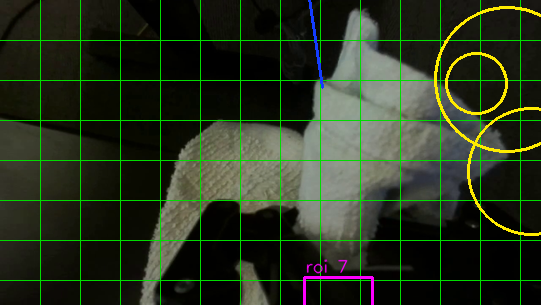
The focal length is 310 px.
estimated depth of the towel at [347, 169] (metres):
0.114
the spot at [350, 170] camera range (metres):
0.113
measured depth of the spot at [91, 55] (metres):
0.996
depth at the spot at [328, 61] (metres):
0.987
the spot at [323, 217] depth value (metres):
0.120
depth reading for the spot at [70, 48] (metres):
1.015
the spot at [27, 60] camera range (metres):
1.015
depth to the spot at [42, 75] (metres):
1.016
